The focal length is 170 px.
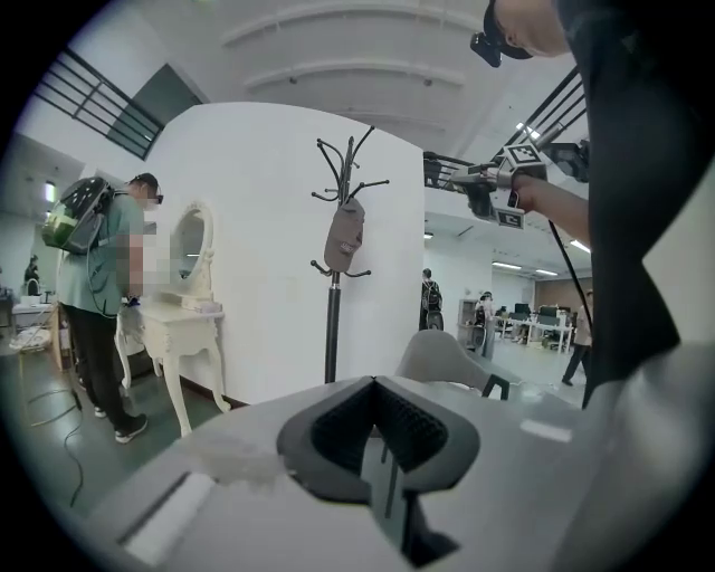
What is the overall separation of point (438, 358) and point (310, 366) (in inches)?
27.37

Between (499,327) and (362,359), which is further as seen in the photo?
(499,327)

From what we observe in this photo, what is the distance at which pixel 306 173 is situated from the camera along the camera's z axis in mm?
955

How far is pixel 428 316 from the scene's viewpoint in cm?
266.3

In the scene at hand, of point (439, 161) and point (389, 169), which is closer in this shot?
point (389, 169)

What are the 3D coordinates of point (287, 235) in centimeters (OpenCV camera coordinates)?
(-43.2, -32.1, 93.6)

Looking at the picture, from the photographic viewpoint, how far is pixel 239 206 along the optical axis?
96.0 centimetres

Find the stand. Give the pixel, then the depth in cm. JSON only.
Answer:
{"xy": [332, 303], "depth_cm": 65.7}

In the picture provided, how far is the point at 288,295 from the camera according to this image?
3.012 feet

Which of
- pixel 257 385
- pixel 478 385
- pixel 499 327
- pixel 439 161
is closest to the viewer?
pixel 478 385

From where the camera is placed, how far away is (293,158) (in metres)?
0.968

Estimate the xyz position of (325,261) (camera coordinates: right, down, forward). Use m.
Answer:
(-0.130, -0.101, 0.623)

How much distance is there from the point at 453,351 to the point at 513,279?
530.6cm

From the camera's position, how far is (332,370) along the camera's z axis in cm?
65.0

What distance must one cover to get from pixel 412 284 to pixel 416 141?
455.3 centimetres

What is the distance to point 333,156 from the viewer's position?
951 mm

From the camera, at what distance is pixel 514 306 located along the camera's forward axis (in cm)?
404.6

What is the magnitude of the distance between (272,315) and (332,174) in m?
0.947
